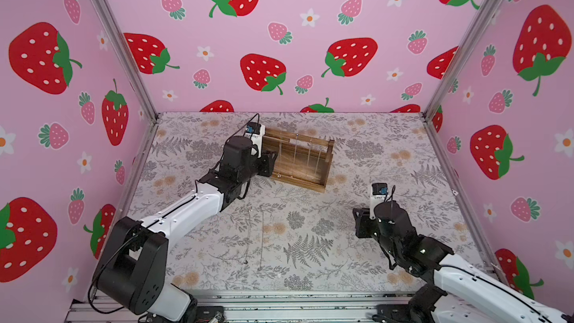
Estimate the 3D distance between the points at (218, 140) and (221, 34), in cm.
39.8
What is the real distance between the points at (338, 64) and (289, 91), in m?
0.223
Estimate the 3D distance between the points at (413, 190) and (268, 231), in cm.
52.2
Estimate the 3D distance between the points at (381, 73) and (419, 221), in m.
0.562
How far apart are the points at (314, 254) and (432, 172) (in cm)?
54.3
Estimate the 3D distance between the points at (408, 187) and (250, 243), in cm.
58.0
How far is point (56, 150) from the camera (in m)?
0.731
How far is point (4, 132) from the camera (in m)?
0.588
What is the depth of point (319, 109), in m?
1.275
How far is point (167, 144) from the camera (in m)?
1.139
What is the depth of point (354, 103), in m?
1.235
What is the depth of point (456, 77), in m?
1.095
